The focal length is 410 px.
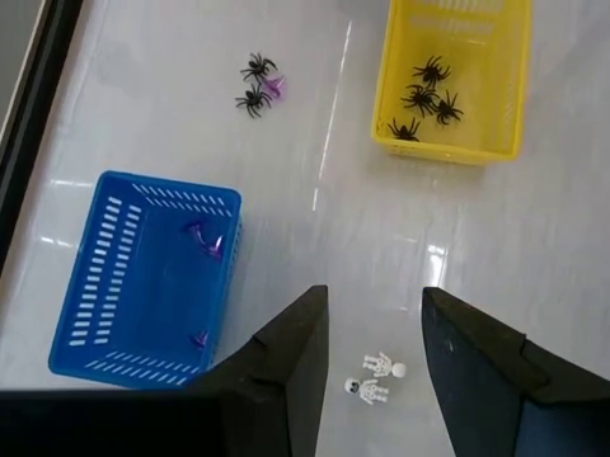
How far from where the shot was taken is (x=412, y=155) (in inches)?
13.97

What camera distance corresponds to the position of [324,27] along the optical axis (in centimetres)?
39.6

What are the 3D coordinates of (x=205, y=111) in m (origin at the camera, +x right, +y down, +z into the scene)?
(-0.092, -0.110, 0.393)

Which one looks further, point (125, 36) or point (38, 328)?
point (125, 36)

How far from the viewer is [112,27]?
0.42m

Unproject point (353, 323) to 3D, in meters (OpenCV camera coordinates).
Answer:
(0.042, 0.079, 0.341)

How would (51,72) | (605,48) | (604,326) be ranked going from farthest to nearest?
(51,72), (605,48), (604,326)

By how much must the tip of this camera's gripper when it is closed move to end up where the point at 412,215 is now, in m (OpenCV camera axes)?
(0.075, -0.032, 0.244)

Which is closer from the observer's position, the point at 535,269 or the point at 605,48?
the point at 535,269

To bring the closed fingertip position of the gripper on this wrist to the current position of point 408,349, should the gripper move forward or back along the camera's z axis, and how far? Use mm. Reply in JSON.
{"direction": "forward", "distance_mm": 224}

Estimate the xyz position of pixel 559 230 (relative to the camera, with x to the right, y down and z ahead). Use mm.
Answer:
(219, 2, 335)

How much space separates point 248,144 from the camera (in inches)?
15.05

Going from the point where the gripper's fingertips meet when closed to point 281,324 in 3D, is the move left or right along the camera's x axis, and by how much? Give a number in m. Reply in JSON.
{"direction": "left", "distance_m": 0.024}

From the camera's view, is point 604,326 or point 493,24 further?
point 493,24

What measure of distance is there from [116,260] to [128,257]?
13 mm

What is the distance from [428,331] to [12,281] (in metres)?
0.41

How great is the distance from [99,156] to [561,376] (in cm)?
41.8

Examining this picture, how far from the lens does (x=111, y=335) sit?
1.161 ft

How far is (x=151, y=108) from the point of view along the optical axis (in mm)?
400

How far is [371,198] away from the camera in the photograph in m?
0.36

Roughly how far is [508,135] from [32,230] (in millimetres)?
420

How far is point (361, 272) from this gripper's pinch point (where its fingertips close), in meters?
0.24

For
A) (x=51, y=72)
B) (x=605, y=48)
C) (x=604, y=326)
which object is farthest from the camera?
(x=51, y=72)

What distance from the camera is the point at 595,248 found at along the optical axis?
0.33m

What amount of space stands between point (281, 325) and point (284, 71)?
35.3 centimetres

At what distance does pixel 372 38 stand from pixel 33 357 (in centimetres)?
41.6

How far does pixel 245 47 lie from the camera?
40.1 centimetres
